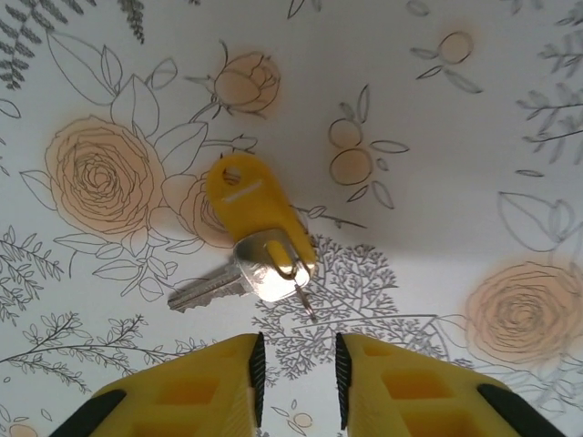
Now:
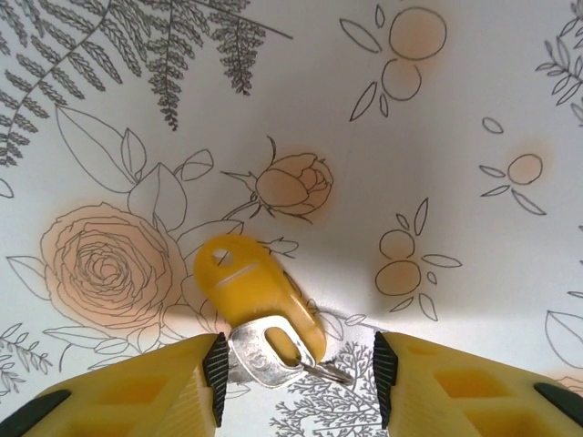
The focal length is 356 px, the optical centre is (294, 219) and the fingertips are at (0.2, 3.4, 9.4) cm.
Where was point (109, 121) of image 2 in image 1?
[89, 41]
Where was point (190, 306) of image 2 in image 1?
[171, 207]
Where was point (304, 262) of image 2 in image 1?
[264, 157]
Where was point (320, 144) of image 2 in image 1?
[264, 43]
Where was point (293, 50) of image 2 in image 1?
out of view
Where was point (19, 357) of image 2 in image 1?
[37, 265]
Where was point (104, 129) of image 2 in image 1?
[86, 49]
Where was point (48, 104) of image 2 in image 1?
[40, 30]
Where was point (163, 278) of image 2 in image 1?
[146, 182]
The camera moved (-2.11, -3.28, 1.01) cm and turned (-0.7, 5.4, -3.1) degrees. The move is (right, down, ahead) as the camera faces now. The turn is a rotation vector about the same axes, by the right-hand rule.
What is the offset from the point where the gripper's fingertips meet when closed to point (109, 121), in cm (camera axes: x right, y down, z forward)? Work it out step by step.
Match in image 1: (89, 41)
Lens distortion: small
With the camera's turn undone = (89, 41) rotated by (0.7, -5.4, 3.1) degrees = (51, 12)
Parallax in y = 12 − 121 = -109 px
Pixels from centre = 12 − 219 = -207 px
Depth = (focal length × move down − pixels from centre × move ahead) ÷ parallax = (356 × (-3.28) − (-207) × 1.01) ÷ (-109) = (-1167.68 − (-209.07)) ÷ (-109) = -958.61 ÷ (-109) = 8.8 cm
Right of the camera = (x − centre x) × depth ÷ focal length = (109 − 294) × 8.8 ÷ 356 = -4.6 cm
Down from the camera = (y − centre y) × depth ÷ focal length = (121 − 219) × 8.8 ÷ 356 = -2.4 cm
From the fingertips = (right, down, depth) − fingertips = (-4.6, -2.4, 8.8) − (0.2, 3.4, 9.4) = (-4.8, -5.8, -0.6) cm
Is that point where the fingertips would close? no
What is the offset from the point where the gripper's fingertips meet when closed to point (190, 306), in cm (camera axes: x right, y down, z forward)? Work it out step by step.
Match in image 1: (171, 207)
Lens distortion: small
With the camera's turn undone = (171, 207) rotated by (0.7, -5.4, 3.1) degrees = (133, 194)
Parallax in y = 194 − 306 = -112 px
Pixels from centre = 194 − 219 = -25 px
Depth = (focal length × move down − pixels from centre × move ahead) ÷ parallax = (356 × (-3.28) − (-25) × 1.01) ÷ (-112) = (-1167.68 − (-25.25)) ÷ (-112) = -1142.43 ÷ (-112) = 10.2 cm
Right of the camera = (x − centre x) × depth ÷ focal length = (190 − 294) × 10.2 ÷ 356 = -3.0 cm
Down from the camera = (y − centre y) × depth ÷ focal length = (306 − 219) × 10.2 ÷ 356 = 2.5 cm
From the fingertips = (right, down, depth) − fingertips = (-3.0, 2.5, 10.2) − (0.2, 3.4, 9.4) = (-3.2, -0.9, 0.8) cm
Is that point where the fingertips would close? maybe
